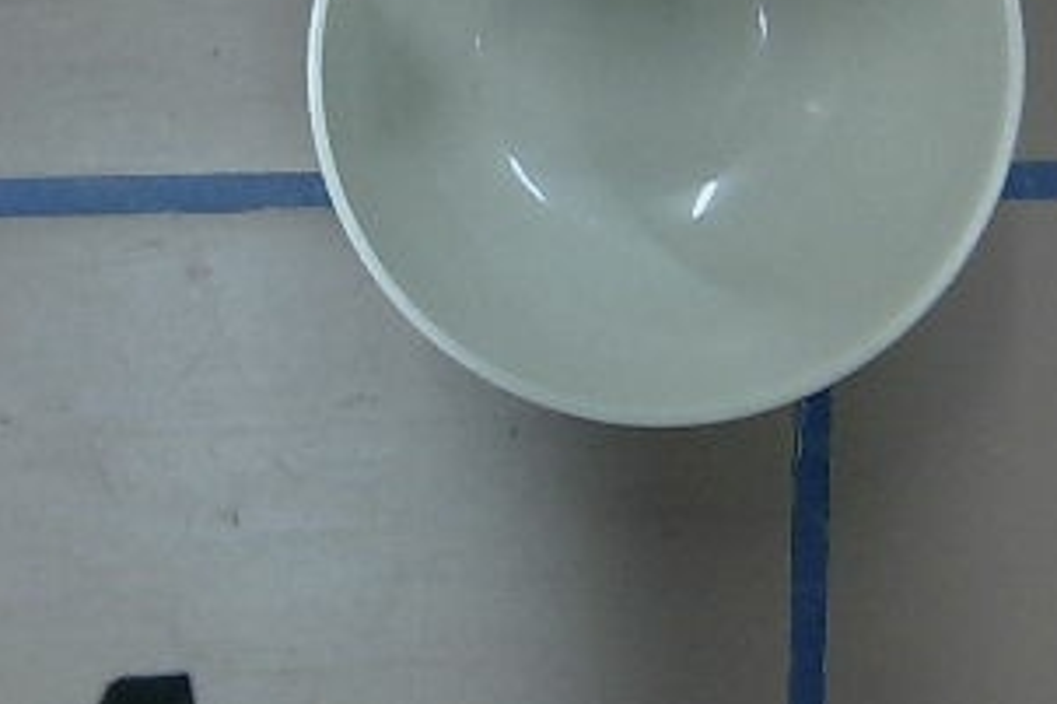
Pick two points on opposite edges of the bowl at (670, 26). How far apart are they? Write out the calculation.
Actual size: about 14.9 cm
Edge pixels: (309, 66), (1020, 66)
Apparent size = 1020 - 309 = 711 px
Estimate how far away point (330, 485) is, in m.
0.425
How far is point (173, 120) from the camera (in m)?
0.407
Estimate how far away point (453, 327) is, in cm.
35.1
